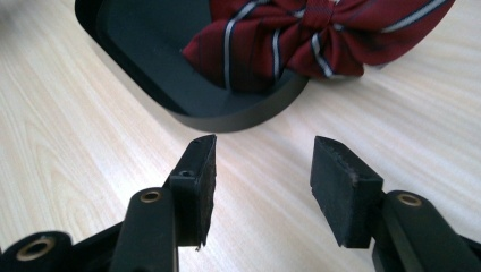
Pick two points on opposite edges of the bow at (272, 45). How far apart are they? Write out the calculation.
Actual size: about 14.3 cm
Endpoints: (187, 45), (413, 45)
Size in the image = 413 - 187 = 226 px
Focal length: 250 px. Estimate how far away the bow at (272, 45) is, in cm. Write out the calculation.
Depth = focal length * actual size / size in the image = 250 * 14.3 / 226 = 15.8 cm
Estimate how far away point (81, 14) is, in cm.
28.6
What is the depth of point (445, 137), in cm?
15.9
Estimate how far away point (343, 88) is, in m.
0.189
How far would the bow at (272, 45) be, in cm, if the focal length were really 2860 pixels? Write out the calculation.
Depth = focal length * actual size / size in the image = 2860 * 14.3 / 226 = 181.0 cm
